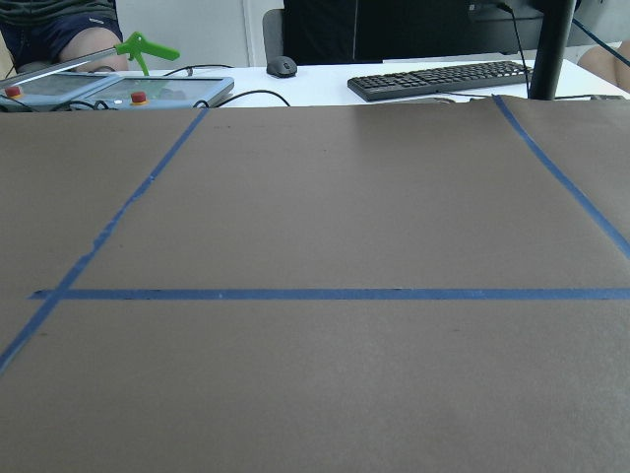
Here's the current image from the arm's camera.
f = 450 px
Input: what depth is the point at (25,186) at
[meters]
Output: It's 0.456 m away.
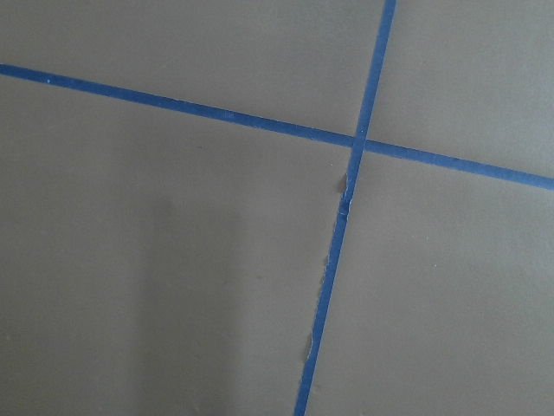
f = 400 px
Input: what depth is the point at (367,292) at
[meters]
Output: It's 0.368 m away.
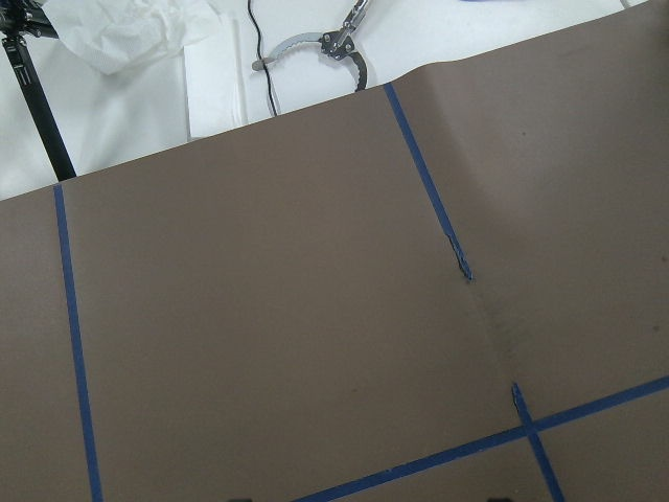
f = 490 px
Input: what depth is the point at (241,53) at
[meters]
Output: It's 0.724 m away.
